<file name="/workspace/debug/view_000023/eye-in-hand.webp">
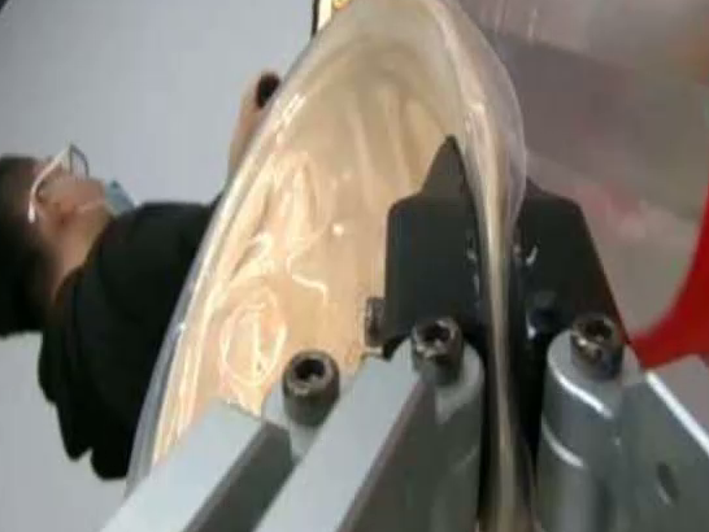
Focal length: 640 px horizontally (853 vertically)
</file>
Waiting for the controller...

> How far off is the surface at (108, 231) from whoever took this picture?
86.0 centimetres
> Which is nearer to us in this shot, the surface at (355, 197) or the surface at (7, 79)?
the surface at (355, 197)
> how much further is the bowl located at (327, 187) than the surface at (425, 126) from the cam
2.6 centimetres
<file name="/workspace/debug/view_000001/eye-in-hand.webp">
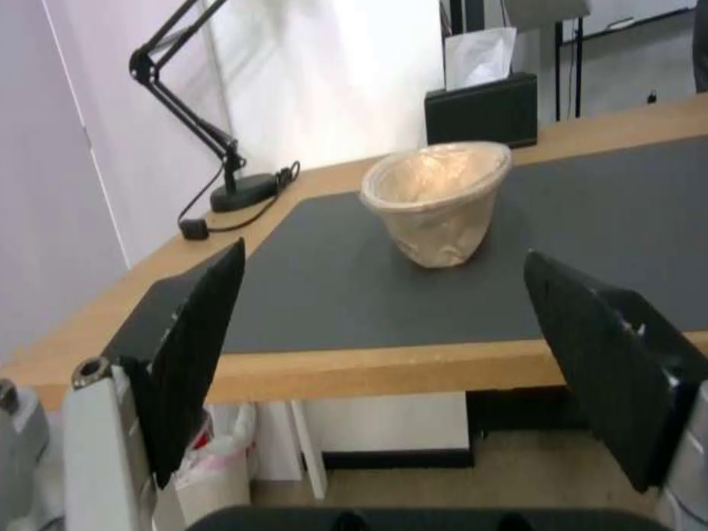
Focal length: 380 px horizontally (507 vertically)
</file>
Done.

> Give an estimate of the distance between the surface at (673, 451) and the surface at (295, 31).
90.8 centimetres
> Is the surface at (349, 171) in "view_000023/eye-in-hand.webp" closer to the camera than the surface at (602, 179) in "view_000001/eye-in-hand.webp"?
yes
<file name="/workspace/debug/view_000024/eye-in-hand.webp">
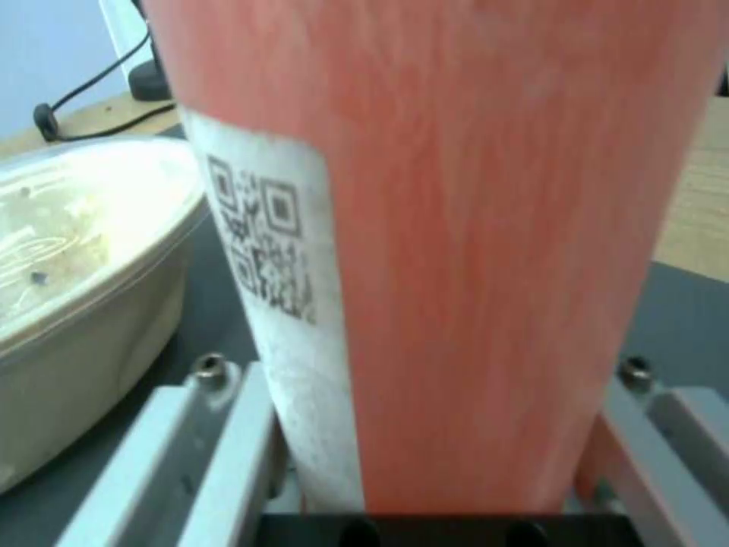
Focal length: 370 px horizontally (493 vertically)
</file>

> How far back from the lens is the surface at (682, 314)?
18.8 centimetres
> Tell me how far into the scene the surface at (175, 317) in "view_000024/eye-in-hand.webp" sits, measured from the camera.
19.9 centimetres
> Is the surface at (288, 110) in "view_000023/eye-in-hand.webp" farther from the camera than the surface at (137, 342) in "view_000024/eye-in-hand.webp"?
yes
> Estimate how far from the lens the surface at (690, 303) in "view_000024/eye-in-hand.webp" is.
19.3 centimetres
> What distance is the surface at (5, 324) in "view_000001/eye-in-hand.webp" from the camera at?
74.9 centimetres
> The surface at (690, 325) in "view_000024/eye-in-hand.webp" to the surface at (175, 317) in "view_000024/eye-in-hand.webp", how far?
26.6 centimetres
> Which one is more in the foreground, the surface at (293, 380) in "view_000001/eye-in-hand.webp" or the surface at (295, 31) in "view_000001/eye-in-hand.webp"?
the surface at (293, 380) in "view_000001/eye-in-hand.webp"
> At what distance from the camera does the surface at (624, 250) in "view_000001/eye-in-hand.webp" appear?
33.7 centimetres
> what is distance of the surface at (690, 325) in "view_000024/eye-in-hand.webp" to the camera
18.3 centimetres
